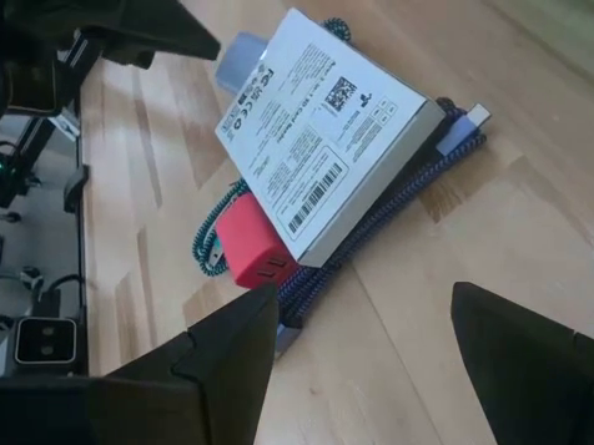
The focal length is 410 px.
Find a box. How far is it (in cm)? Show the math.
Position in the image: (325, 125)
Edges: (265, 213), (368, 60)
Span in pixels = √((368 − 265)² + (213 − 60)²) = 184 px
True span ≈ 8.1 cm
Depth = focal length × true span / span in pixels = 410 × 8.1 / 184 = 18.0 cm
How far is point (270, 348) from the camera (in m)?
0.095
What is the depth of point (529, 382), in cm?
7.2
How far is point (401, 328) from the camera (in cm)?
17.2
